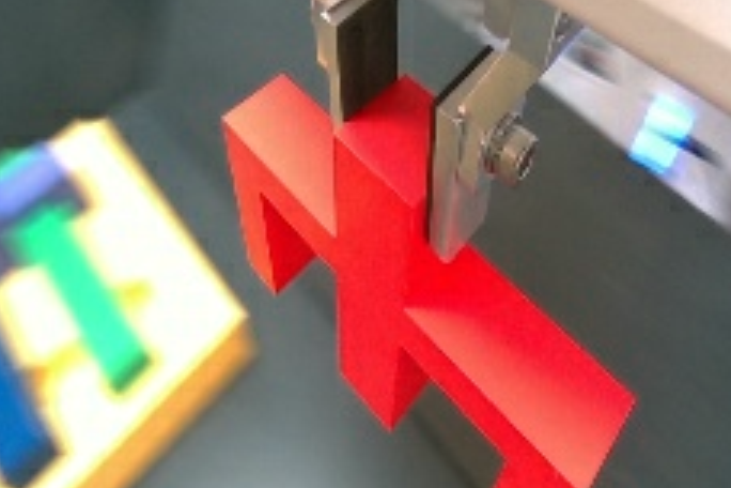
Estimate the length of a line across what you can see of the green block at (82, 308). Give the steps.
Physical span ≈ 14.2 cm
Edges: (32, 212), (123, 386)
Span in pixels = √((123 − 32)² + (386 − 212)²) = 196 px
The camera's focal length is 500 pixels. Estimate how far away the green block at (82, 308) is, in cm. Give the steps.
Depth = focal length × physical span / span in pixels = 500 × 14.2 / 196 = 36.2 cm
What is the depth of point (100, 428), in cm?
34.8
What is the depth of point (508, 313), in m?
0.159
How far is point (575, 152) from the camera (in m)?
0.329
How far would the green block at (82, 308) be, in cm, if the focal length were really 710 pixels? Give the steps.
Depth = focal length × physical span / span in pixels = 710 × 14.2 / 196 = 51.4 cm
